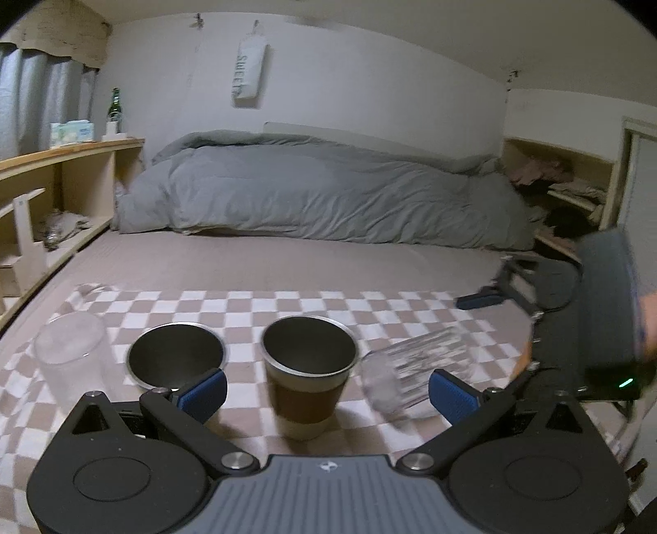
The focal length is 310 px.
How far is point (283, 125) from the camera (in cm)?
121.0
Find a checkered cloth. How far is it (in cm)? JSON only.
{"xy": [380, 319], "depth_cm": 49.6}
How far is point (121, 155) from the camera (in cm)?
103.4
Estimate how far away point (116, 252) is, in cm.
71.6
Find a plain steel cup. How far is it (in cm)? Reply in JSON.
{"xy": [311, 355], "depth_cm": 28.9}
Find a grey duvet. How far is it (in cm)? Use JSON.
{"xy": [233, 182], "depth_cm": 95.8}
